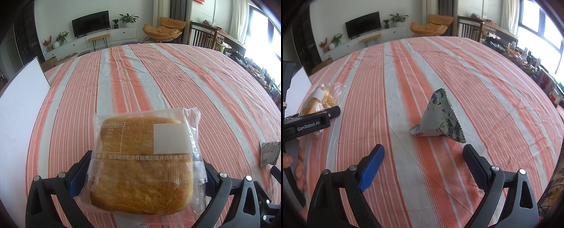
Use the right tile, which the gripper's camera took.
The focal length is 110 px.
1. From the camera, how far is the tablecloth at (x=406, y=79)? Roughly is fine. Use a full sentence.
Seen from the camera, the tablecloth at (x=406, y=79) lies at a depth of 20 centimeters.
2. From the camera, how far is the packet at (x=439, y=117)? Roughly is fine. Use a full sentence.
Seen from the camera, the packet at (x=439, y=117) lies at a depth of 10 centimeters.
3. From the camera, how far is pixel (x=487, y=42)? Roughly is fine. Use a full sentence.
Seen from the camera, pixel (x=487, y=42) lies at a depth of 53 centimeters.
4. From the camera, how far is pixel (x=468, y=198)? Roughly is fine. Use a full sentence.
Seen from the camera, pixel (x=468, y=198) lies at a depth of 8 centimeters.
